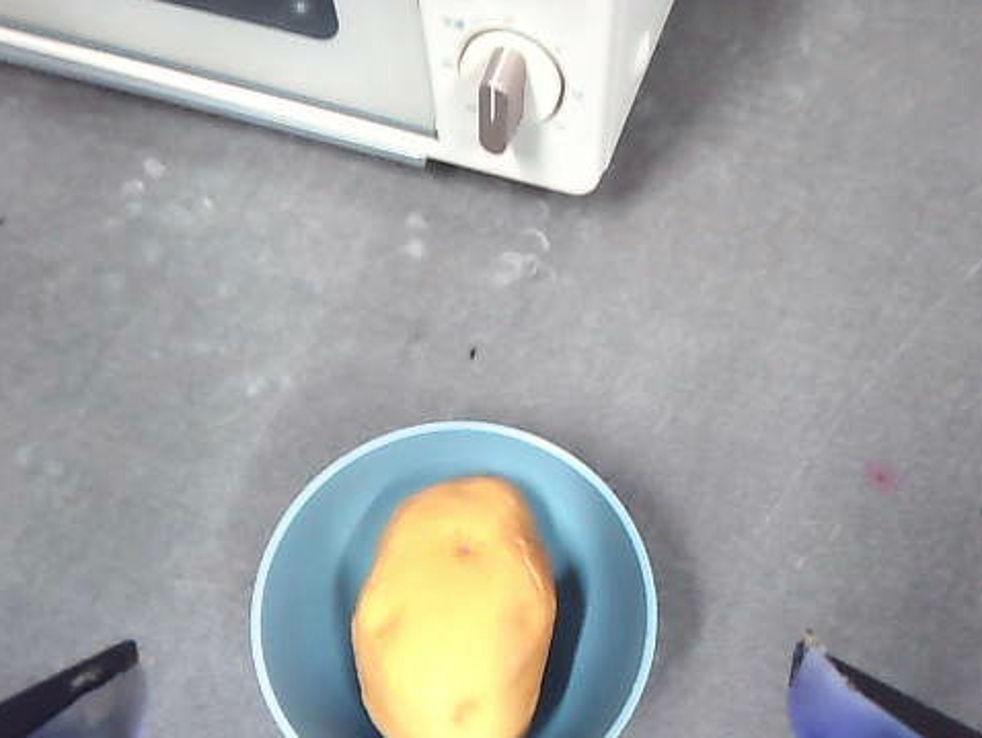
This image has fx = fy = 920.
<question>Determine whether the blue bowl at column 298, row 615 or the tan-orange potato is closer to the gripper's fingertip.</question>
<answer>Pretty sure it's the tan-orange potato.</answer>
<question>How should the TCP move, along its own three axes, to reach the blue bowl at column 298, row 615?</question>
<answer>Move the gripper 51 mm to the left, 64 mm down and 130 mm forward.</answer>
